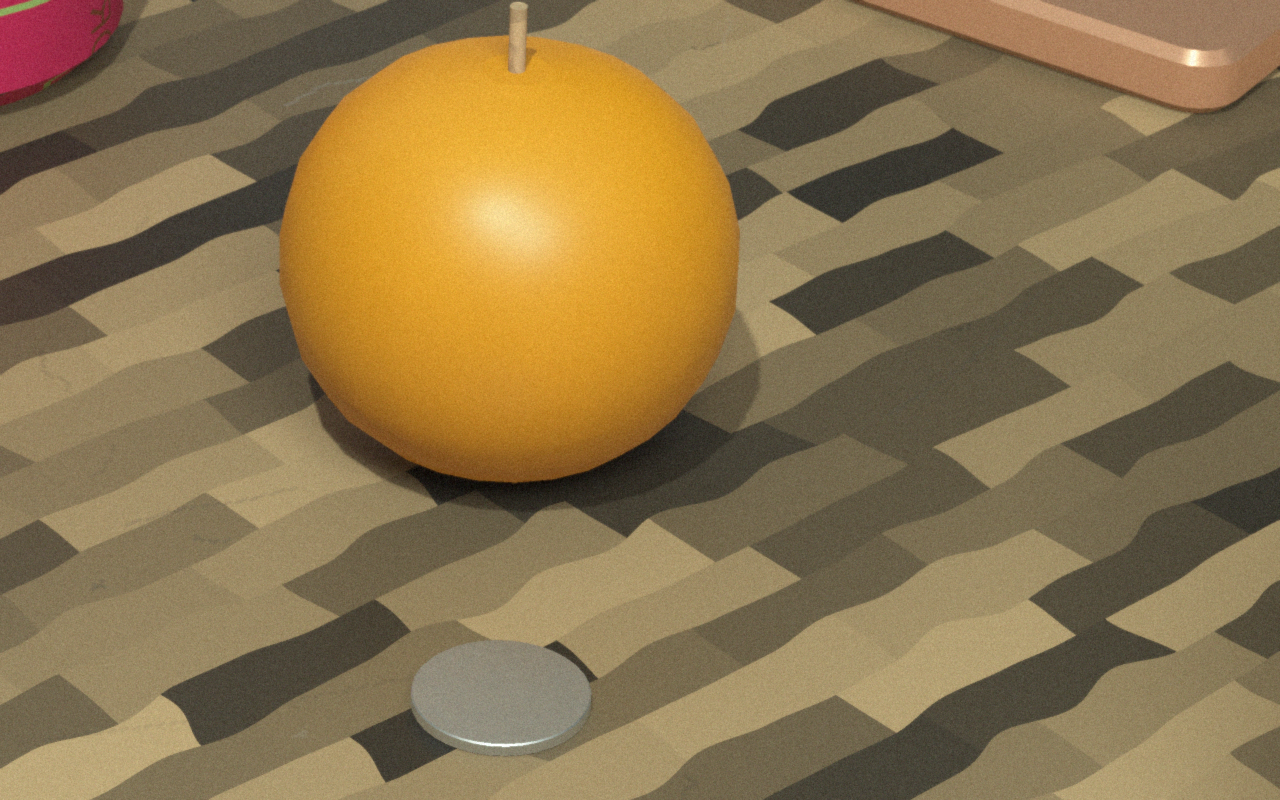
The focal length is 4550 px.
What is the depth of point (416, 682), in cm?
62.5
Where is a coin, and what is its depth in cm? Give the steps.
Pixel: (500, 698)
Edge pixels: (411, 698), (590, 698)
Span in pixels = 590 - 411 = 179 px
Physical span ≈ 2.4 cm
Distance = focal length * physical span / span in pixels = 4550 * 2.4 / 179 = 61.0 cm
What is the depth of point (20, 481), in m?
0.666
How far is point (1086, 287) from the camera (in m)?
0.728
